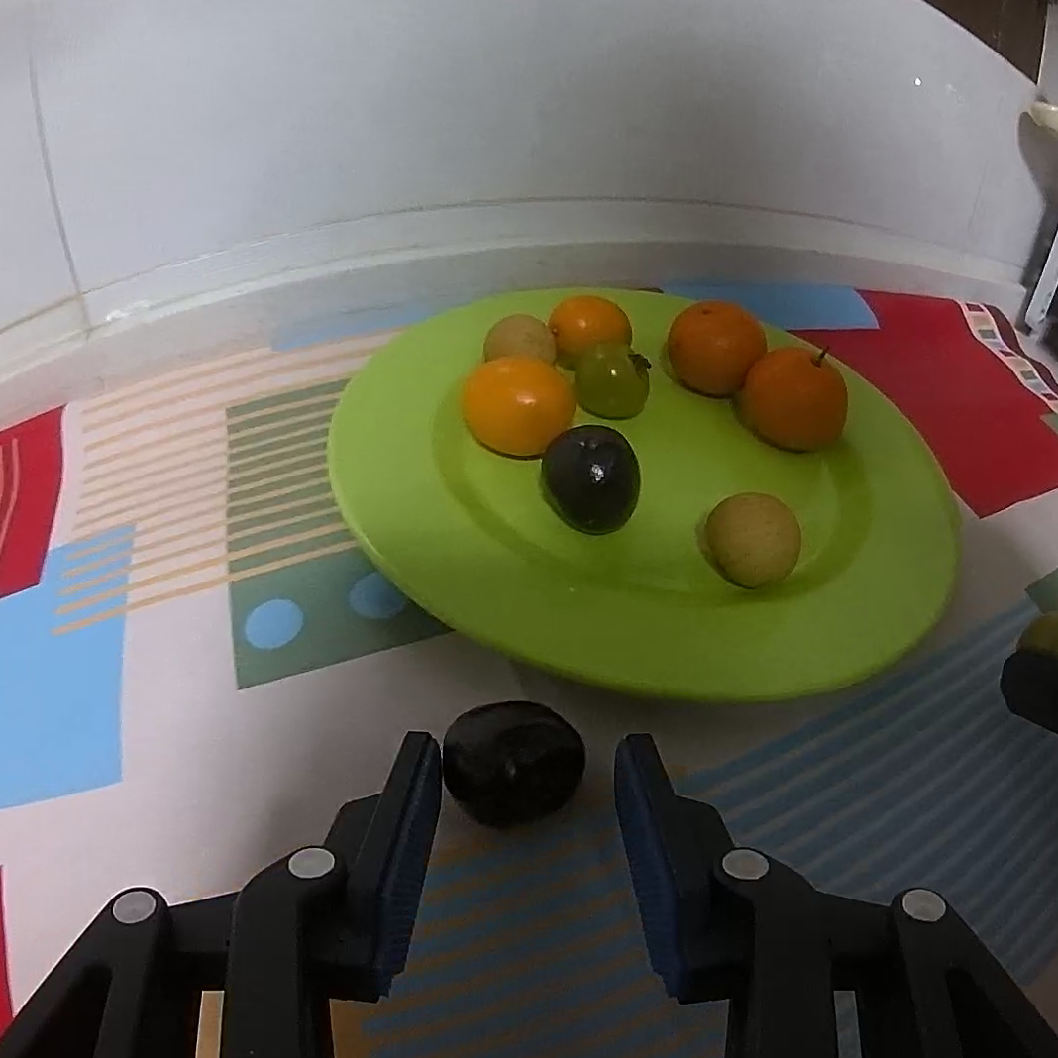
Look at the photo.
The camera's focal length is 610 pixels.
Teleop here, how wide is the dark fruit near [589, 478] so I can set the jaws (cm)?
2.8 cm
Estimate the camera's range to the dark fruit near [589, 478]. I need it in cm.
16.1 cm
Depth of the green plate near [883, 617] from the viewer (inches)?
5.7 in
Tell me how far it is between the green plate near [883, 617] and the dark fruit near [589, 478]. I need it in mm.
89 mm
